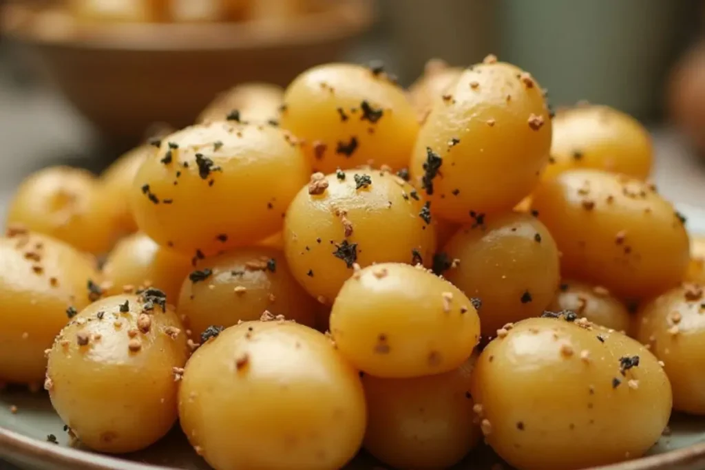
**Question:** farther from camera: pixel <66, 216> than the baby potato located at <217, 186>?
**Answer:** yes

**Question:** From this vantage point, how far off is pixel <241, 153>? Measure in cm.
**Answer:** About 29.8 cm from the camera.

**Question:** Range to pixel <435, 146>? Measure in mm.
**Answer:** 297 mm from the camera.

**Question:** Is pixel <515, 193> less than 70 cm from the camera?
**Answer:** yes

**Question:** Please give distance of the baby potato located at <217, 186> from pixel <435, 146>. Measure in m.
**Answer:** My estimate is 0.049 m.

